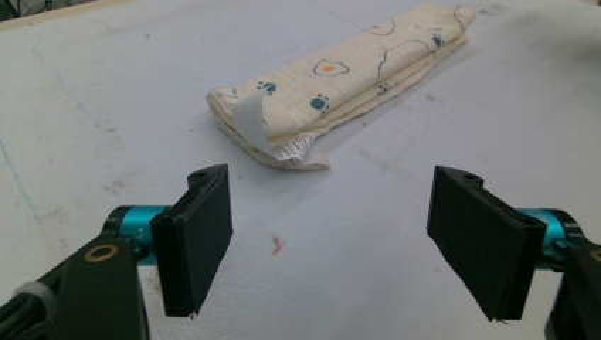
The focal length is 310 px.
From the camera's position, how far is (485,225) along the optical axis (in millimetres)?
77

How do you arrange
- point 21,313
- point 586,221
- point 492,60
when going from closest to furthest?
point 21,313 → point 586,221 → point 492,60

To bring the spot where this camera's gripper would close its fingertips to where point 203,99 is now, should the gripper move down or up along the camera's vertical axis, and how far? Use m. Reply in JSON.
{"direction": "up", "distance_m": 0.065}

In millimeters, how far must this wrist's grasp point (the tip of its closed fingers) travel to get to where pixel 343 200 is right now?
81

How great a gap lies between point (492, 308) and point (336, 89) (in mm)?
180

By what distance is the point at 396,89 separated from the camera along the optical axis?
0.266 m

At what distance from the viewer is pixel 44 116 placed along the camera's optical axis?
228 millimetres

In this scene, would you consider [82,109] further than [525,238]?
Yes

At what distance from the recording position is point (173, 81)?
0.870 feet

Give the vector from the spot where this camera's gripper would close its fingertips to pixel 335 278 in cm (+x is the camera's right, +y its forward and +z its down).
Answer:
(0.8, 4.6, 4.9)

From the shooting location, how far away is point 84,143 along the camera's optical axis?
21.2 centimetres

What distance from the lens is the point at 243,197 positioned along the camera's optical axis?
18.9 centimetres

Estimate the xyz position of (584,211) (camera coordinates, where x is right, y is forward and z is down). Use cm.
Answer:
(18.3, 19.7, 2.7)

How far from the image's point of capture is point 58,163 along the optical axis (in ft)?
0.656

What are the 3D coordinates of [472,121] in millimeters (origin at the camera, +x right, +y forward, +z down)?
(140, 250, -40)

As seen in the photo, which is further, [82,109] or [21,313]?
[82,109]

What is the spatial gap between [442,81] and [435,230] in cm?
22.9

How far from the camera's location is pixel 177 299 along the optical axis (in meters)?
0.072

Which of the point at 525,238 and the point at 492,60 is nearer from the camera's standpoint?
the point at 525,238

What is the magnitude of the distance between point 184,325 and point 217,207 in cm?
8.4

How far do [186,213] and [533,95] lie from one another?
324 mm

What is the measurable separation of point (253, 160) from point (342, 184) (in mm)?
62

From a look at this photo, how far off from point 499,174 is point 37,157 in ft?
1.028

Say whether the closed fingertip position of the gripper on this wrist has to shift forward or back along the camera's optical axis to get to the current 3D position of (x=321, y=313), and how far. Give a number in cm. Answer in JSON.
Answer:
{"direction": "forward", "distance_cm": 3.4}

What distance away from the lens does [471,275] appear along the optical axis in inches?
3.19

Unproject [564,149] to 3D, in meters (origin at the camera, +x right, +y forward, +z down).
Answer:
(0.202, 0.234, -0.016)

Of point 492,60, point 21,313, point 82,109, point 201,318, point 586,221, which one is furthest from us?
point 492,60
